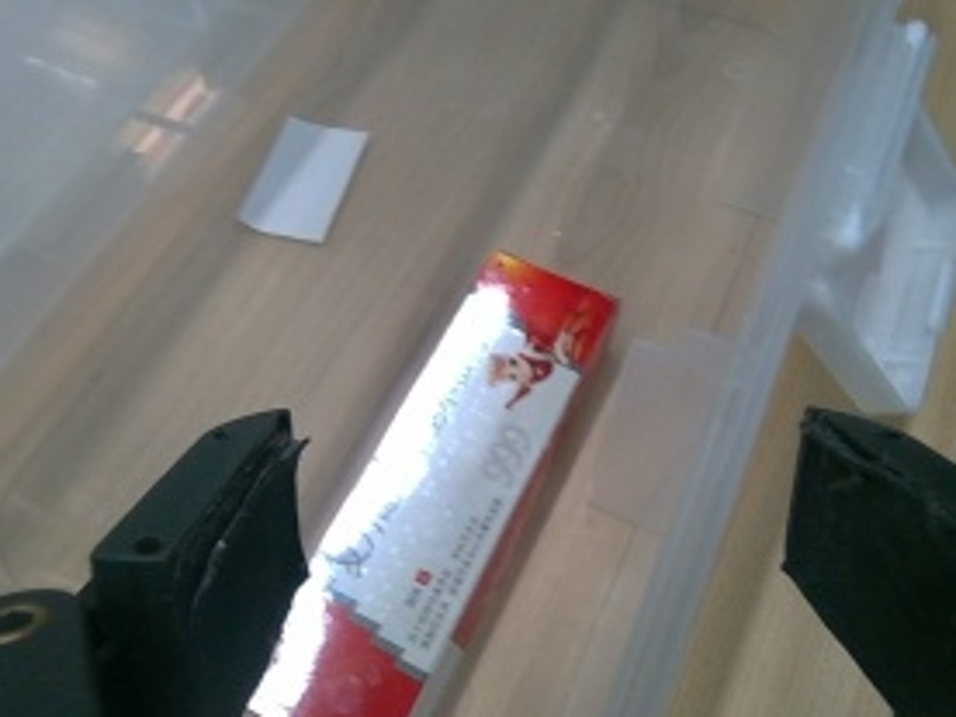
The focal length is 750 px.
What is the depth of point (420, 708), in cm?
17.8
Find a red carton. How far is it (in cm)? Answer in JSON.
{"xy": [396, 594], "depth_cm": 18.5}
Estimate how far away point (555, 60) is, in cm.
29.9
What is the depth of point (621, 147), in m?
0.280
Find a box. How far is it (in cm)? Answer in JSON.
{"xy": [12, 320], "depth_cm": 25.4}
